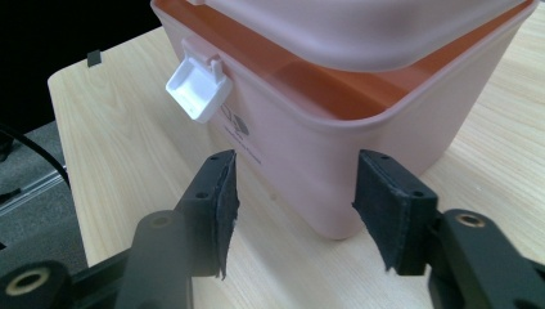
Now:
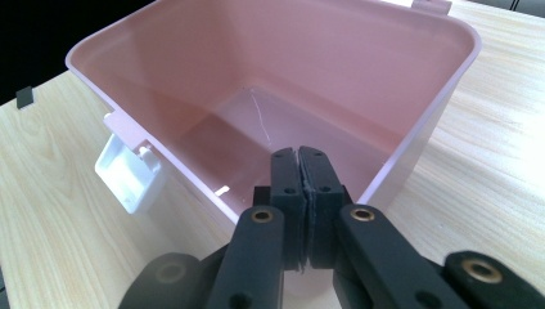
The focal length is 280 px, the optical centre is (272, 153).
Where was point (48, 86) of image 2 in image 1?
[114, 51]
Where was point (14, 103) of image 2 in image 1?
[85, 62]
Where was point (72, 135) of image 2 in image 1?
[134, 90]
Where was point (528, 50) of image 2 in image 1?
out of view
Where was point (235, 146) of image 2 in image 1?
hidden
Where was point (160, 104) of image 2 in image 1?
hidden
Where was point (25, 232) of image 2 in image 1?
[90, 162]
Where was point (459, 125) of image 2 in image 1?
[505, 105]
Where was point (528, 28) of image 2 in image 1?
out of view
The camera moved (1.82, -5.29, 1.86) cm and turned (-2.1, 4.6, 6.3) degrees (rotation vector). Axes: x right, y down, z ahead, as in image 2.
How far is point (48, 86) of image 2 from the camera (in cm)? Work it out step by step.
Match in image 1: (114, 51)
Lens distortion: small
Without the rotation = (114, 51) rotated by (2.1, -4.6, -6.3) degrees = (69, 54)
Disparity in y = 54 - 86 = -32 px
Pixels from centre = 54 - 153 = -99 px
Depth = (focal length * move down - pixels from centre * move ahead) / disparity = (280 * (-5.29) - (-99) * 1.86) / (-32) = (-1481.2 - (-184.14)) / (-32) = -1297.06 / (-32) = 40.5 cm
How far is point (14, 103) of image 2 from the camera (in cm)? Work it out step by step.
Match in image 1: (85, 62)
Lens distortion: small
Without the rotation = (85, 62) rotated by (2.1, -4.6, -6.3) degrees = (38, 69)
Disparity in y = 69 - 103 = -34 px
Pixels from centre = 69 - 153 = -84 px
Depth = (focal length * move down - pixels from centre * move ahead) / disparity = (280 * (-5.29) - (-84) * 1.86) / (-34) = (-1481.2 - (-156.24)) / (-34) = -1324.96 / (-34) = 39.0 cm
